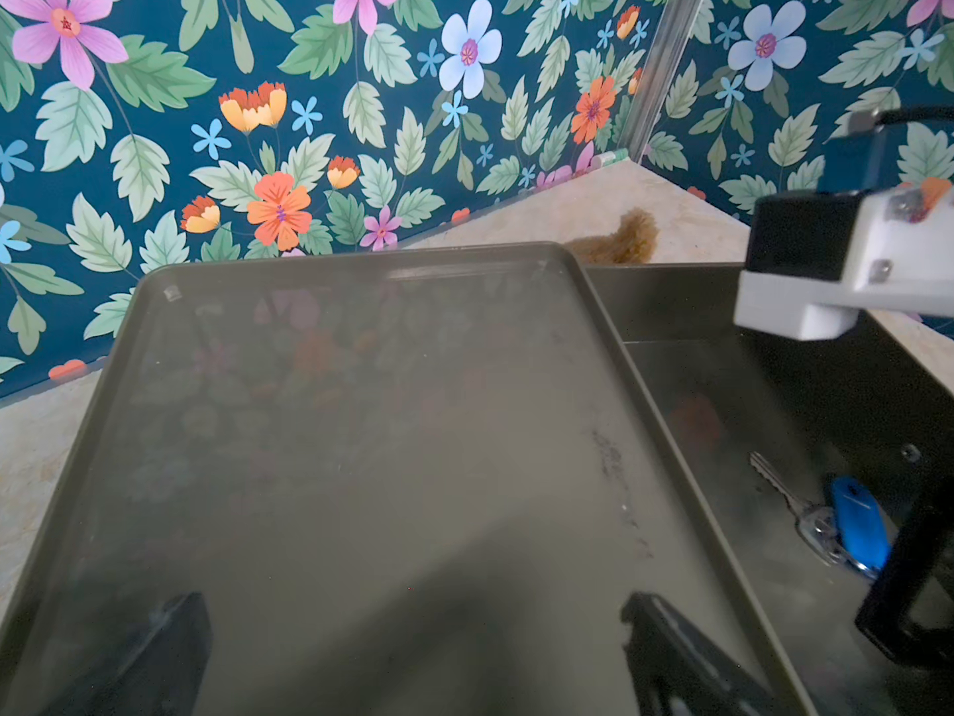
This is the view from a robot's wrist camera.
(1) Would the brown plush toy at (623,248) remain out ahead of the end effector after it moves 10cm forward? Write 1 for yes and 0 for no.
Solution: 1
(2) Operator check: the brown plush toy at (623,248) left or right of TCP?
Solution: That's right.
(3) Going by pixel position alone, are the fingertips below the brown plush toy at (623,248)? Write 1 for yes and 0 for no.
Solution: 1.
